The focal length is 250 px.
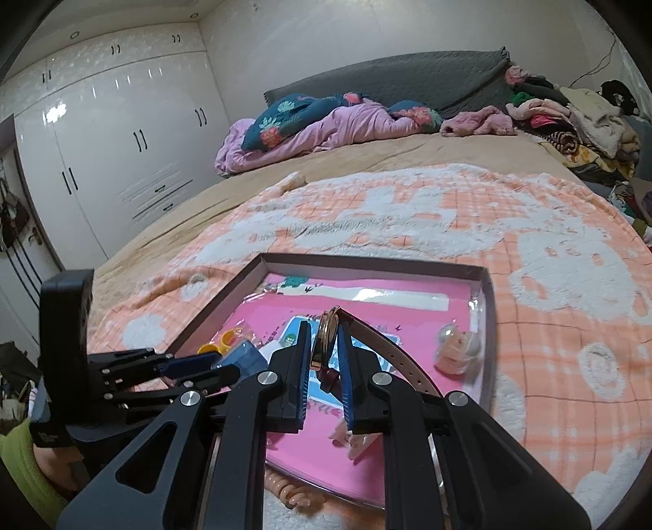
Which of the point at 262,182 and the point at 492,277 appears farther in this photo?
the point at 262,182

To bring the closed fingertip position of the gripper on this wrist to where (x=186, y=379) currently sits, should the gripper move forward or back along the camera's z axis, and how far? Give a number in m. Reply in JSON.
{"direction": "forward", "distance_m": 0.021}

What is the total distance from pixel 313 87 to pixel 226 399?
2.33 metres

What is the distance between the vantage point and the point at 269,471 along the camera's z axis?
138mm

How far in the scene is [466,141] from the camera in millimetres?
880

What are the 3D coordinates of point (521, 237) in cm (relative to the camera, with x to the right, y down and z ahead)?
(29.8, -4.6, 28.9)

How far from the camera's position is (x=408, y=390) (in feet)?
0.22

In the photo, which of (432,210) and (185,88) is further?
(185,88)

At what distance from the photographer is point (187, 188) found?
218.5 cm

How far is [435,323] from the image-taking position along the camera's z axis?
227 millimetres

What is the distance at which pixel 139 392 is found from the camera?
114 millimetres

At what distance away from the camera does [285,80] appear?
1925 mm

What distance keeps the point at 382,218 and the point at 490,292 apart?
27.3cm

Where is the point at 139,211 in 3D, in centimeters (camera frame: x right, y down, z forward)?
(-166.2, -50.9, 177.2)

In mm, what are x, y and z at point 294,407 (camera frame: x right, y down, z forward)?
(-9, 41, 66)

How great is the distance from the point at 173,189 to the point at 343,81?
1849 mm

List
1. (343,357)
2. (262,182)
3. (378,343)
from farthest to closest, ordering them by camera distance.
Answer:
(262,182)
(378,343)
(343,357)

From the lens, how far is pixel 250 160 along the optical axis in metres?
1.47

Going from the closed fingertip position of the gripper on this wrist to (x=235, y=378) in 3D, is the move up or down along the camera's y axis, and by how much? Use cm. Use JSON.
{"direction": "down", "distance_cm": 5.2}

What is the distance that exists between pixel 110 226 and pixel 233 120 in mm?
1827

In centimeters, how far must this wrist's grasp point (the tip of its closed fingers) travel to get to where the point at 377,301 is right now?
15.3

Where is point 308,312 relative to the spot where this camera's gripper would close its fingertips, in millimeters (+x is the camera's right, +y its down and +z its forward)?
(-18, 14, 153)

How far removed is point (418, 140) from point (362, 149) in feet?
0.92

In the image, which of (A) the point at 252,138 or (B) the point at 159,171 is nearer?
(A) the point at 252,138

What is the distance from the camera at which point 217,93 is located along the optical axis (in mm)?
2229

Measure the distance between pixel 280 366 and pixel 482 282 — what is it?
224 mm

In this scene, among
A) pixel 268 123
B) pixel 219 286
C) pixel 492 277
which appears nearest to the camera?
pixel 492 277
